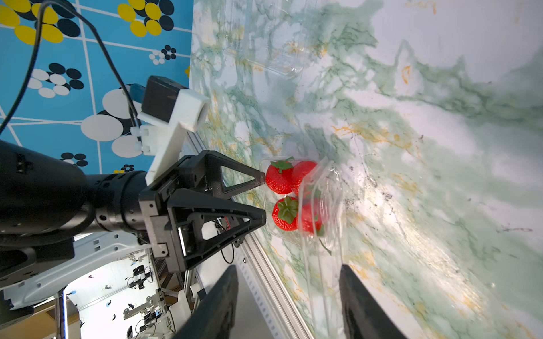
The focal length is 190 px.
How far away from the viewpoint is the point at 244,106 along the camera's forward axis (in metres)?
0.296

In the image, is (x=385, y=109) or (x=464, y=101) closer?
(x=464, y=101)

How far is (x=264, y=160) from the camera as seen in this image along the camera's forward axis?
11.02 inches

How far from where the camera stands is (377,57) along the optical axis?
0.147 meters

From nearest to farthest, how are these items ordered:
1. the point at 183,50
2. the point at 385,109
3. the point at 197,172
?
the point at 385,109 < the point at 197,172 < the point at 183,50

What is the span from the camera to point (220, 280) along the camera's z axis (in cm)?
8.2

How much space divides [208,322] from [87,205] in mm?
191

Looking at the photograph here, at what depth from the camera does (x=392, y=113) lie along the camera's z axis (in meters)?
0.146

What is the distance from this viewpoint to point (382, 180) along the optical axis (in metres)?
0.160

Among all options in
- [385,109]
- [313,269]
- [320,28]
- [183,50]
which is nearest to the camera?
[385,109]

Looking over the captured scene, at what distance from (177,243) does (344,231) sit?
0.156 m

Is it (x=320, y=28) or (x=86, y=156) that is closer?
(x=320, y=28)

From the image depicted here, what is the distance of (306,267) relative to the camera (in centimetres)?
25.0

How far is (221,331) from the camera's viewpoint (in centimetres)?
7.8

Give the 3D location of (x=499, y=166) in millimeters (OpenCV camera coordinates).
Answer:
(138, -2, 107)

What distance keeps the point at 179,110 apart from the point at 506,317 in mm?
273

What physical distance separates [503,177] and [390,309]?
138 millimetres

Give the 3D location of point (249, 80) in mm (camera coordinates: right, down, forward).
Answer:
(-30, -120, 276)

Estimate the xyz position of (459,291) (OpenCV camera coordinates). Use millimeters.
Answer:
(137, 84, 133)

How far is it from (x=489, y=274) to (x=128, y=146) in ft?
2.416

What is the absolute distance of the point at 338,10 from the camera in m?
0.165

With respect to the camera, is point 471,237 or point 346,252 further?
point 346,252

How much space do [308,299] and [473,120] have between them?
252 millimetres
